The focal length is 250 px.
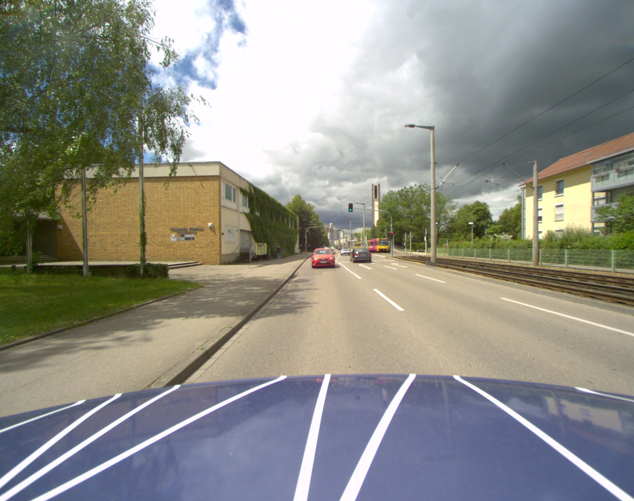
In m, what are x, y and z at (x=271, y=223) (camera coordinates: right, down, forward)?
(-5.96, -3.60, 33.50)

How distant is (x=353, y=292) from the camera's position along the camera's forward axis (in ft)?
29.9

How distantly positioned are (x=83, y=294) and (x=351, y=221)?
226 feet

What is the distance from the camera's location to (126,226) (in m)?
21.1

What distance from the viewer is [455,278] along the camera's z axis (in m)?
11.4

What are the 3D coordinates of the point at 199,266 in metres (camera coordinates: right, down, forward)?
(-9.14, 1.26, 20.04)

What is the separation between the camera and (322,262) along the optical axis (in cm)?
1768

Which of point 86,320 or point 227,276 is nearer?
point 86,320

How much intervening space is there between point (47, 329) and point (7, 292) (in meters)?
5.73

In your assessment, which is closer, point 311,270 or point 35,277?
point 35,277

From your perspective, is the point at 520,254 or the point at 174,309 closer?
the point at 174,309

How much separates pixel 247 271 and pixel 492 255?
20.6 meters

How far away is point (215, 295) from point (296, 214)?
152ft

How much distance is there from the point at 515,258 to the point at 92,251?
3606 cm

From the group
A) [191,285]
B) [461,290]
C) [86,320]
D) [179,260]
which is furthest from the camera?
[179,260]

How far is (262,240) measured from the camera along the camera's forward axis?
30115 millimetres

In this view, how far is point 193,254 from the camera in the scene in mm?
20640

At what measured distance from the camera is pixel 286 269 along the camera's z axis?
684 inches

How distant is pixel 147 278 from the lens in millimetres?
10867

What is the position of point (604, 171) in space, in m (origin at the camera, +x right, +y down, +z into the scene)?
(25.66, -7.00, 21.12)

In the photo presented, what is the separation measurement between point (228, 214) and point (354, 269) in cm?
1194

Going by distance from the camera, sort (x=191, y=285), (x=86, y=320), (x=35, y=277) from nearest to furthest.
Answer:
1. (x=86, y=320)
2. (x=191, y=285)
3. (x=35, y=277)

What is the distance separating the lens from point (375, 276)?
42.5ft
